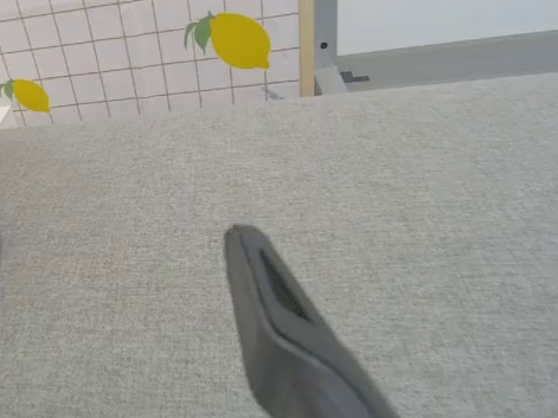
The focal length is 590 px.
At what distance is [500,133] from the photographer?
334 millimetres

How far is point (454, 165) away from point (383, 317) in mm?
109

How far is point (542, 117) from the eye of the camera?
34.6cm

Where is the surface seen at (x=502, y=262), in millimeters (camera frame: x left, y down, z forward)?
(-79, 19, 250)

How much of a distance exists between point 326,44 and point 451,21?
0.669ft

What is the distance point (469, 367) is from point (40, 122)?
0.84 metres

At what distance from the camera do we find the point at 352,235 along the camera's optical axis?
0.26 m

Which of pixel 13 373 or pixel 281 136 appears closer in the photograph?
pixel 13 373

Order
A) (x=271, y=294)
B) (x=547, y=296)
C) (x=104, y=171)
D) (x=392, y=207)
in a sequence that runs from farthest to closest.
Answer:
(x=104, y=171), (x=392, y=207), (x=547, y=296), (x=271, y=294)

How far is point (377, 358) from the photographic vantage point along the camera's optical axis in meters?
0.21

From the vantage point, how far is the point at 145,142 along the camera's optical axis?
34.5cm

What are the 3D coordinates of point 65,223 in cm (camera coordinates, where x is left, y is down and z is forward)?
(10.1, 0.8, 27.1)

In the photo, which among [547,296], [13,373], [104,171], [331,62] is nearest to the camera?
[13,373]

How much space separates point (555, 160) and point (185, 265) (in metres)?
0.17

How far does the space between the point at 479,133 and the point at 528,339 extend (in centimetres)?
13.9

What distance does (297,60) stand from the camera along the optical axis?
0.88m

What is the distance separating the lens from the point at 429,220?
271 mm

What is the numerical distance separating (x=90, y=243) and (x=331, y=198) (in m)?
0.11

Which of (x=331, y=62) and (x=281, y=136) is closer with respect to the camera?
(x=281, y=136)

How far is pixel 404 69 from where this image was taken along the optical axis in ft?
3.68

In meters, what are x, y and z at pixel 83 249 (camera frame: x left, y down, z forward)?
(0.086, 0.019, 0.256)

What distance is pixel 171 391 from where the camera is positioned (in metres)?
0.20

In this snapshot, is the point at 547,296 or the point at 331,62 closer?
the point at 547,296
